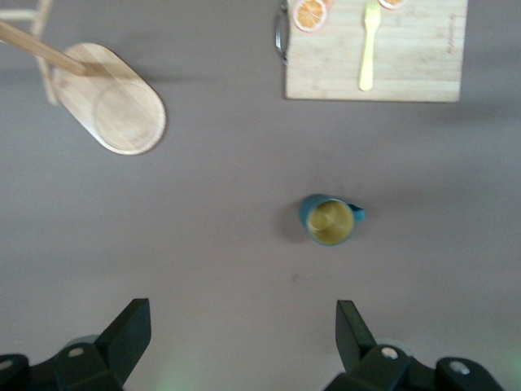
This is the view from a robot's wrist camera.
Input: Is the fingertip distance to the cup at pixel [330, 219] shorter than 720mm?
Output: yes
